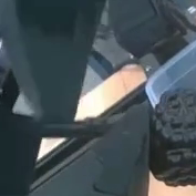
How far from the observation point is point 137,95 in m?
0.57

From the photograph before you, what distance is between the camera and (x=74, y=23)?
15.2 centimetres

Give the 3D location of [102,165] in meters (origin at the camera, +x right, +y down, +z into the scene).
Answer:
(0.001, 0.012, 0.069)

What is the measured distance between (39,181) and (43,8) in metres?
0.51

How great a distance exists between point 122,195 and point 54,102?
0.06 meters

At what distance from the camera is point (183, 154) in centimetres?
9.0

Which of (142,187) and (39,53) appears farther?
(39,53)

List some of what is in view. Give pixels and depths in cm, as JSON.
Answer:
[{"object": "dark berry", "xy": [184, 136], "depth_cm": 9.0}]

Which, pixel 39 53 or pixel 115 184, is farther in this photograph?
pixel 39 53

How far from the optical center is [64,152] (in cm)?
62.3

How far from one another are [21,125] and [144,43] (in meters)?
0.32

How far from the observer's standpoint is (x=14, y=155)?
164 millimetres

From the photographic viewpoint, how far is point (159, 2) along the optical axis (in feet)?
1.49

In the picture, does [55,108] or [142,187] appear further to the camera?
[55,108]

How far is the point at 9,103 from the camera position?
207mm

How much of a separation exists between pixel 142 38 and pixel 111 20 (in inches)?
1.85

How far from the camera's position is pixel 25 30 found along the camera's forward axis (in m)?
0.14

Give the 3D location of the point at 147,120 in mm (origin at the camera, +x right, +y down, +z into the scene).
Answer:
(13, 6, 92)
